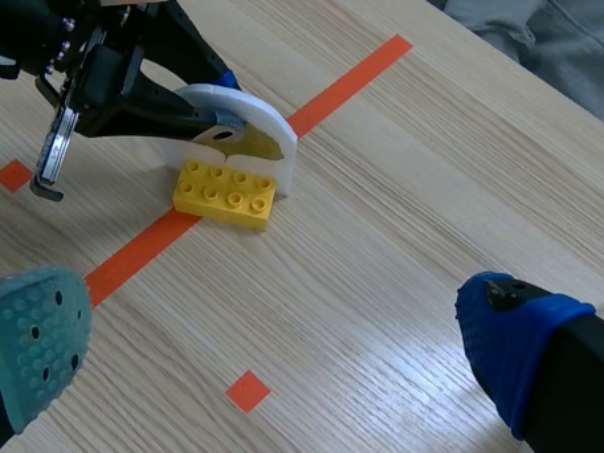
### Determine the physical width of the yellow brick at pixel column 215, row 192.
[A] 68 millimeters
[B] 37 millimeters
[B] 37 millimeters

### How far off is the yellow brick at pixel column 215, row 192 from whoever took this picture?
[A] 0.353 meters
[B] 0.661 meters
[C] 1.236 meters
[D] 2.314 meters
[A] 0.353 meters

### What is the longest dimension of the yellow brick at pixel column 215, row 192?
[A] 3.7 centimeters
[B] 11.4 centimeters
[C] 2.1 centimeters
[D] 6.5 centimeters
[D] 6.5 centimeters

